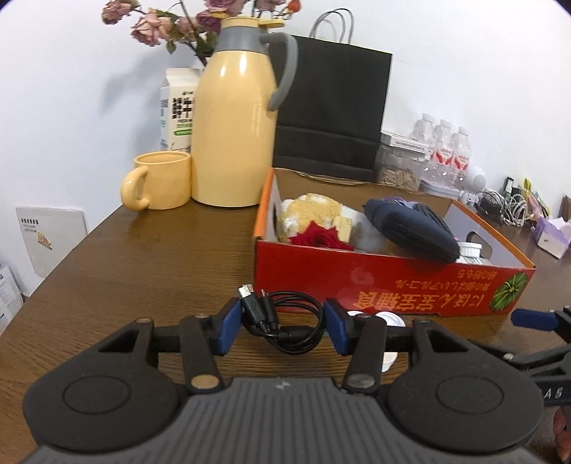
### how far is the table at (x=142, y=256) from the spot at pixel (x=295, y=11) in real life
I get 0.419 m.

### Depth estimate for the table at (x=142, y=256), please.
Around 0.275 m.

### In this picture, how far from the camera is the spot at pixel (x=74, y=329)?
About 0.165 m.

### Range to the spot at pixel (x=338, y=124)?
Its depth is about 0.501 m.

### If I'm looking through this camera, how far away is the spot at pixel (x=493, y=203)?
Roughly 0.619 m.

